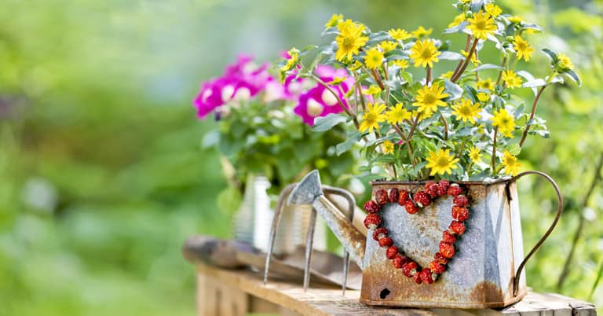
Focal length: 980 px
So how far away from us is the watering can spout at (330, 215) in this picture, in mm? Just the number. 737
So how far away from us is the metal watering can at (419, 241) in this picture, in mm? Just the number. 669
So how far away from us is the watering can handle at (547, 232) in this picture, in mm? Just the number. 640
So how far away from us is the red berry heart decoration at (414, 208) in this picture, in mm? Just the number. 667
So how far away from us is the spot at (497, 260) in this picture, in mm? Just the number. 652
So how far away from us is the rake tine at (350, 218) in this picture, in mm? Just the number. 783
